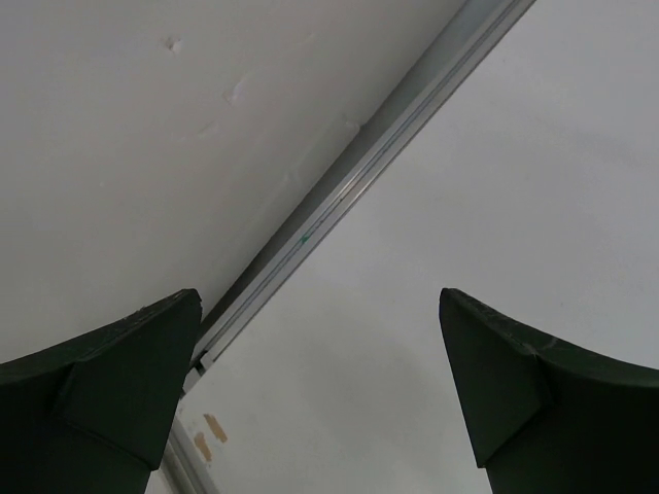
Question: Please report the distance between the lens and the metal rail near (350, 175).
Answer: 0.381 m

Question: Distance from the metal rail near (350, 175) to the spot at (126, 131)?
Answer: 0.191 m

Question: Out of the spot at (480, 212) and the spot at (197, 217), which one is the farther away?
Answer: The spot at (197, 217)

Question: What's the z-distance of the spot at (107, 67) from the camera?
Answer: 0.251 m

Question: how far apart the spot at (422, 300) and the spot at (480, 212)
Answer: 0.082 m

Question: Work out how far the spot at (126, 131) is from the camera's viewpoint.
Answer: 0.281 m

